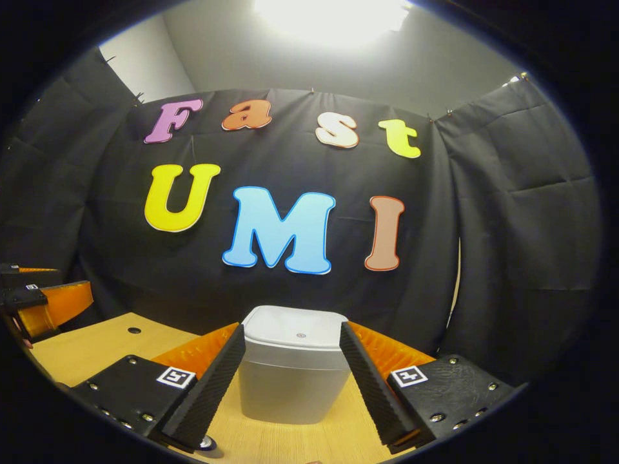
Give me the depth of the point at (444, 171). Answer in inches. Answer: 24.6
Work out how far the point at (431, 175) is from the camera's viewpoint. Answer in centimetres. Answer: 62.6
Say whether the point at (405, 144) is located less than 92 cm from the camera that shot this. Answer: yep
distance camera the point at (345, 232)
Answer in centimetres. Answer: 53.8
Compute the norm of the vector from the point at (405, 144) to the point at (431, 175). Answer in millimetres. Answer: 161
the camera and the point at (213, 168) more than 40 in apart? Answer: nope
